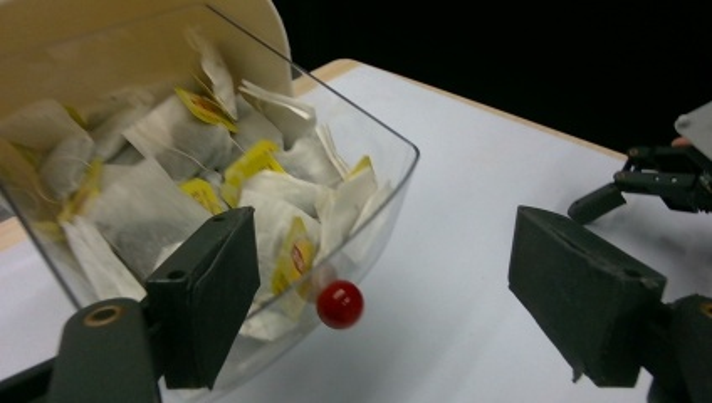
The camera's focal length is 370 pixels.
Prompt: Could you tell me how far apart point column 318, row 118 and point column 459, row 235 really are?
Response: My estimate is 18.3 centimeters.

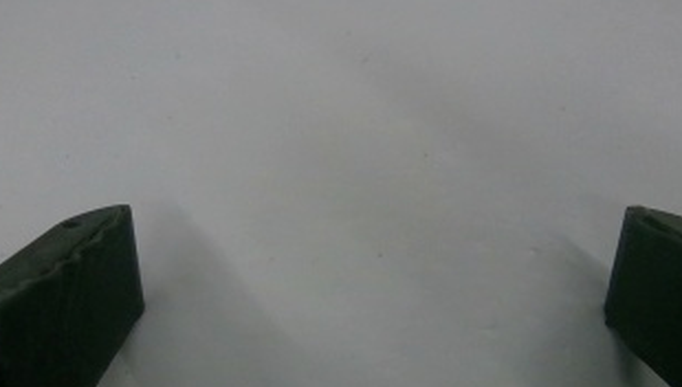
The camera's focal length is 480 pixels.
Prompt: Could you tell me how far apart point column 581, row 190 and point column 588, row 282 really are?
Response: My estimate is 2.4 centimeters.

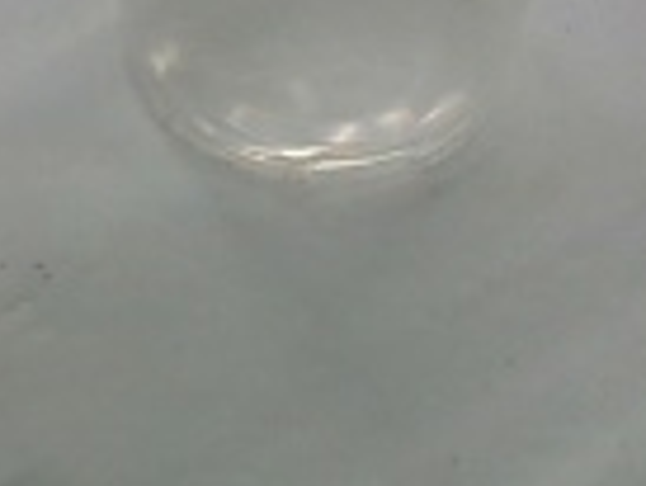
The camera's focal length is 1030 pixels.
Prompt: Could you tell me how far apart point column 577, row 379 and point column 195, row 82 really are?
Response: My estimate is 6.1 centimeters.

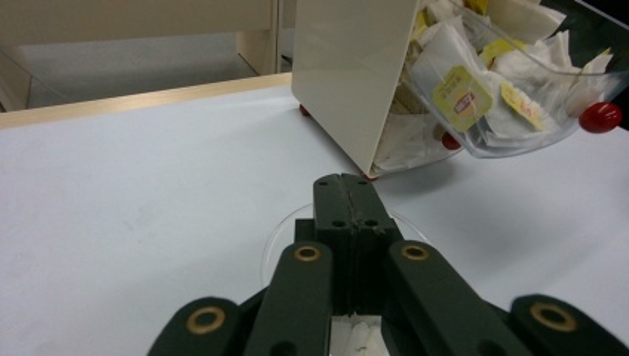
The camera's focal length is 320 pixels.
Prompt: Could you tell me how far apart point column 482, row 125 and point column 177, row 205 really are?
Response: My estimate is 22.2 centimeters.

